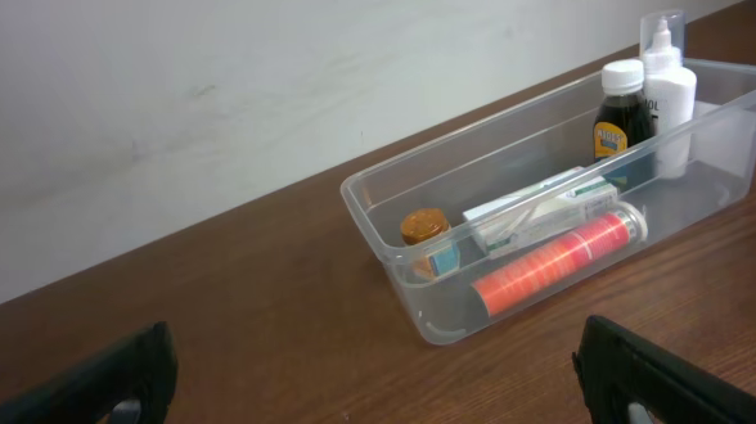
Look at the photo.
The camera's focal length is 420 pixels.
the white bottle forward separation from the gripper tips along the approach axis (centimetres)	27.6
gripper tip distance to the container @ (498, 156) (centimetres)	32.2
the white bottle left-right relation to gripper	right
